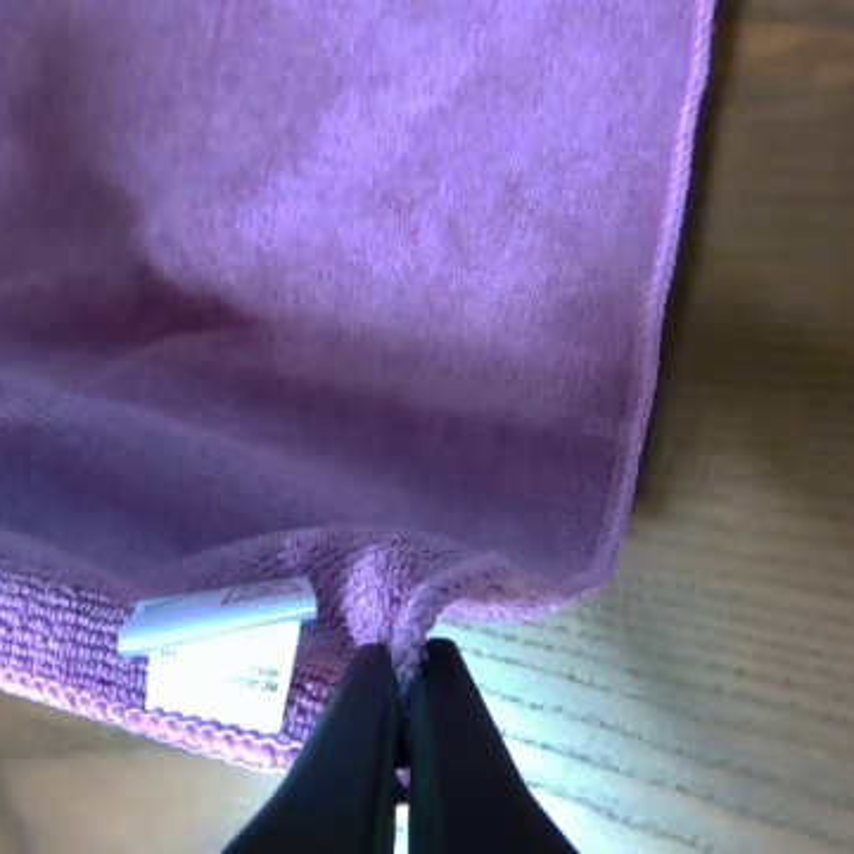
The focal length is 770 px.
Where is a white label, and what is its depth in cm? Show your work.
Pixel: (217, 677)
Endpoints: (150, 654), (290, 679)
Size in the image = sqrt((290 - 150)**2 + (679 - 654)**2) = 142 px
Actual size ~ 2.1 cm
Distance = focal length * actual size / size in the image = 770 * 2.1 / 142 = 11.4 cm
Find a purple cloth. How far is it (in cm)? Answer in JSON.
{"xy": [202, 330], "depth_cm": 21.6}
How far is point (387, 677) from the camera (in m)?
0.081
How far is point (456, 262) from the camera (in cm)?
19.0
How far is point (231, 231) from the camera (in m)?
0.213
